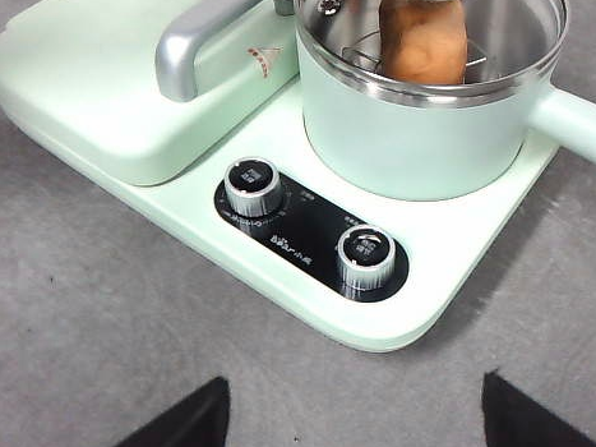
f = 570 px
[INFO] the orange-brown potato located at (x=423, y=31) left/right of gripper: Right
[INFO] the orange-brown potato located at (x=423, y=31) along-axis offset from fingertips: 0.249m
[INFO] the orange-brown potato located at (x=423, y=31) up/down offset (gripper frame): Up by 0.073m
